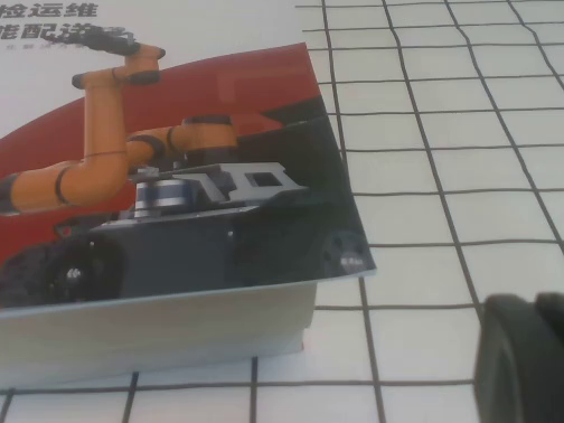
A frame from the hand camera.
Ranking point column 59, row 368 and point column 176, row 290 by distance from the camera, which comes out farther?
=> point column 59, row 368
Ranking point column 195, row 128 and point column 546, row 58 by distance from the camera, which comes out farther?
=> point column 546, row 58
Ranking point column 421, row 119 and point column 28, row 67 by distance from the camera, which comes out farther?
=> point column 421, row 119
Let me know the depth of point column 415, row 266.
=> 315 mm
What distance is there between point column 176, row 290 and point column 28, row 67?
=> 181 mm
